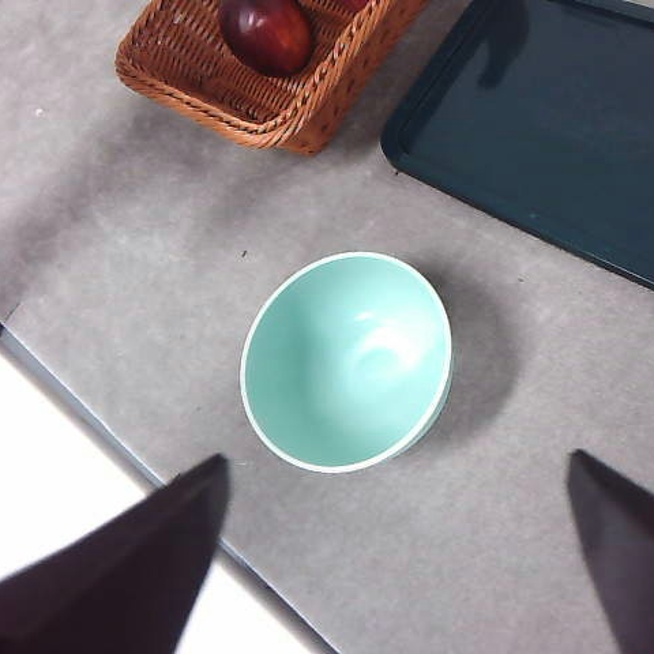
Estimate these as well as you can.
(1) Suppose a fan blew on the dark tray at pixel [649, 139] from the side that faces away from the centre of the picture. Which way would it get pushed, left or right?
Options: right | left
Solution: left
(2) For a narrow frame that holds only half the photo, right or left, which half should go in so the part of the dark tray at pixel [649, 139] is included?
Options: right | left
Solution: right
